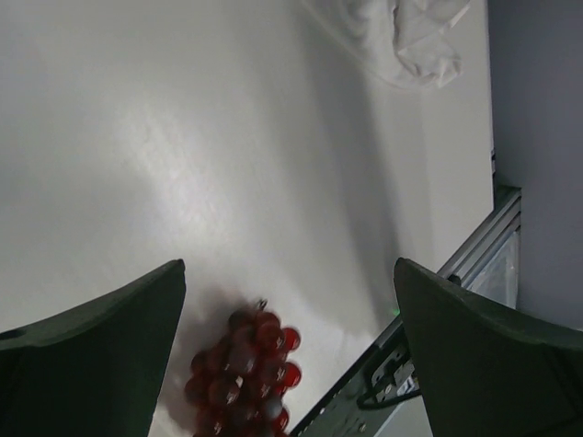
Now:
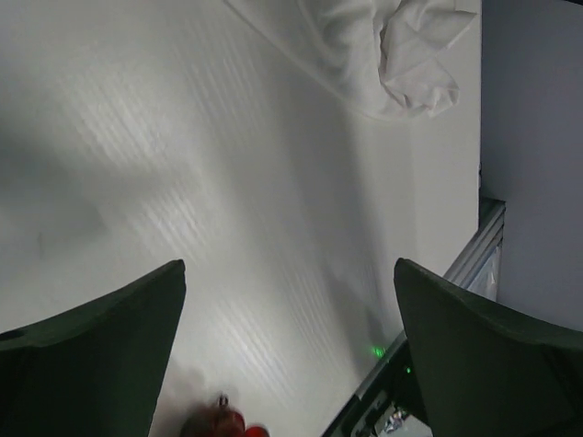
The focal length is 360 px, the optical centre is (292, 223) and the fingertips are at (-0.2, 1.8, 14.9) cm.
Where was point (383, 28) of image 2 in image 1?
[395, 8]
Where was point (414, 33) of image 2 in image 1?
[421, 12]
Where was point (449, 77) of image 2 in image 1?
[452, 51]
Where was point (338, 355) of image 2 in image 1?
[360, 300]
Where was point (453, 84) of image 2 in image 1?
[456, 55]
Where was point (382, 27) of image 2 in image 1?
[395, 6]
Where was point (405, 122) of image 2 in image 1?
[416, 90]
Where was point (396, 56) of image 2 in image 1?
[406, 29]
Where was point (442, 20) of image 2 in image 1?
[445, 1]
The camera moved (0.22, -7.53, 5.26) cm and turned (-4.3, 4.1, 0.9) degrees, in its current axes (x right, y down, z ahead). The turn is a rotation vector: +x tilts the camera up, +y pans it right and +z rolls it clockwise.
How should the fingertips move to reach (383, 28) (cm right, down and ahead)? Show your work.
Match in image 1: (395, 8)
Lens distortion: small
With the camera's turn undone = (395, 8) rotated by (4.3, -4.1, -0.9) degrees = (368, -28)
Parallax in y = -28 − 28 = -56 px
Pixels from centre = -28 − 223 = -251 px
Depth = (focal length × move down − pixels from centre × move ahead) / parallax = (360 × (-7.53) − (-251) × 5.26) / (-56) = (-2710.8 − (-1320.26)) / (-56) = -1390.54 / (-56) = 24.8 cm
Right of the camera = (x − centre x) × depth / focal length = (383 − 292) × 24.8 / 360 = 6.3 cm
Down from the camera = (y − centre y) × depth / focal length = (28 − 223) × 24.8 / 360 = -13.4 cm
From the fingertips = (right, down, depth) − fingertips = (6.3, -13.4, 24.8) − (-0.2, 1.8, 14.9) = (6.5, -15.2, 9.9) cm
Between the fingers? no
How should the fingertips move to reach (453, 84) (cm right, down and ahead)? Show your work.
Match in image 1: (456, 55)
Lens distortion: small
With the camera's turn undone = (456, 55) rotated by (4.3, -4.1, -0.9) degrees = (429, 24)
Parallax in y = 24 − 84 = -60 px
Pixels from centre = 24 − 223 = -199 px
Depth = (focal length × move down − pixels from centre × move ahead) / parallax = (360 × (-7.53) − (-199) × 5.26) / (-60) = (-2710.8 − (-1046.74)) / (-60) = -1664.06 / (-60) = 27.7 cm
Right of the camera ≈ 12.5 cm
Down from the camera ≈ -10.8 cm
From the fingertips = (right, down, depth) − fingertips = (12.5, -10.8, 27.7) − (-0.2, 1.8, 14.9) = (12.7, -12.6, 12.8) cm
Between the fingers? no
